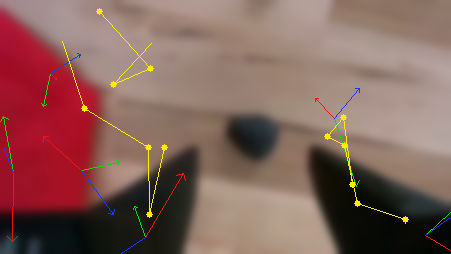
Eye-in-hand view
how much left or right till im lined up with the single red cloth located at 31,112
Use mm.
left by 108 millimetres

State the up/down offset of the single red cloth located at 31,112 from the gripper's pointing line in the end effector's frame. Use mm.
up by 13 millimetres

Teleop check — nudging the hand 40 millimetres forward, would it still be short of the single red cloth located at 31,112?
no

